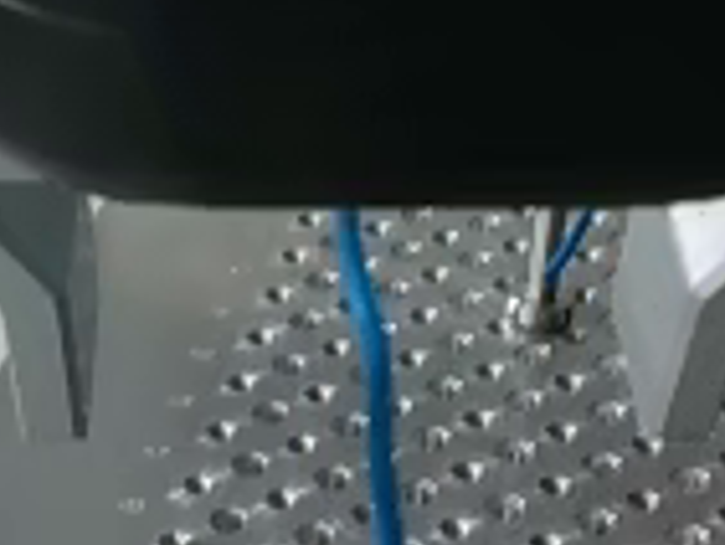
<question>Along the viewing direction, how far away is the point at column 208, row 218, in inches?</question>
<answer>18.0</answer>
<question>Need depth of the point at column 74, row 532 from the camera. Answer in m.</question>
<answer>0.347</answer>
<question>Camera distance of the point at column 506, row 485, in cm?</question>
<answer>36.5</answer>
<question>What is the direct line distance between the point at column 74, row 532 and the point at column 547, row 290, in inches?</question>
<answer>5.7</answer>
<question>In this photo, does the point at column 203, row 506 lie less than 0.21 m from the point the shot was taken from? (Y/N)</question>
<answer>N.</answer>
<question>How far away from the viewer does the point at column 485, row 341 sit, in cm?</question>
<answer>41.2</answer>
